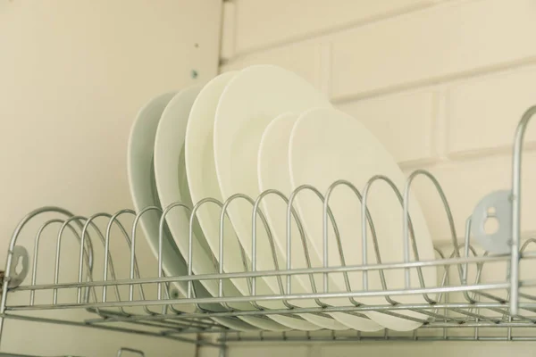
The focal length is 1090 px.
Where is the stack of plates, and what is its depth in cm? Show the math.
Pixel: (256, 161)
Opposite edges: (141, 111), (422, 298)
Apparent span = √((422 - 141)² + (298 - 111)²) = 338 px
Real span ≈ 32.3 cm
Depth = focal length · real span / apparent span = 1090 · 32.3 / 338 = 104.2 cm
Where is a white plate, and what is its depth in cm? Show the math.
Pixel: (211, 210)
Opposite edges: (195, 101), (254, 324)
Apparent span = √((254 - 195)² + (324 - 101)²) = 231 px
Real span ≈ 21.9 cm
Depth = focal length · real span / apparent span = 1090 · 21.9 / 231 = 103.3 cm
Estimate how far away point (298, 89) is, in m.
1.110
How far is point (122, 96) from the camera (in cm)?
124.2
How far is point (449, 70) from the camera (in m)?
1.172
